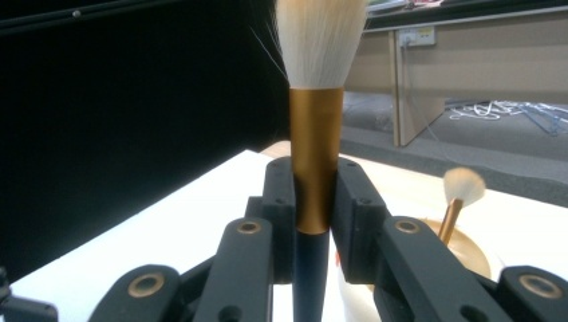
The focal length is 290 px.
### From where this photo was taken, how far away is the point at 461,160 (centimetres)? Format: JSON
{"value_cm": 148.4}

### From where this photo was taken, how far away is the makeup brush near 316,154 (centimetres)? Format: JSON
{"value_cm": 9.0}

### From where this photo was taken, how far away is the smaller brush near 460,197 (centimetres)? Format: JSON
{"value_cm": 19.4}

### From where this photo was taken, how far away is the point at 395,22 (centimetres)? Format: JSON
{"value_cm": 106.4}

